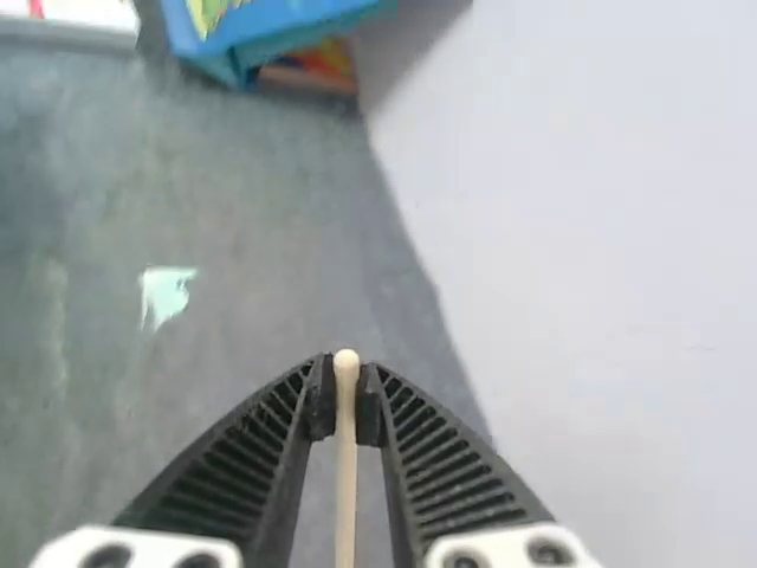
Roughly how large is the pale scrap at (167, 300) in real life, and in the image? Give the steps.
Actual span ≈ 3.9 cm
Opposite edges: (167, 266), (167, 320)
Apparent span = 320 - 266 = 54 px
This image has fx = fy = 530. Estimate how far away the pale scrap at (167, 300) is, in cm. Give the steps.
Distance from the camera = focal length · actual span / apparent span = 530 · 3.9 / 54 = 38.3 cm
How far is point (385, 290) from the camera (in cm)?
49.4
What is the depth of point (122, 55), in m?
0.431
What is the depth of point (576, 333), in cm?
43.6
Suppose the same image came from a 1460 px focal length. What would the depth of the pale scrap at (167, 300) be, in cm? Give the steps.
Distance from the camera = focal length · actual span / apparent span = 1460 · 3.9 / 54 = 105.4 cm
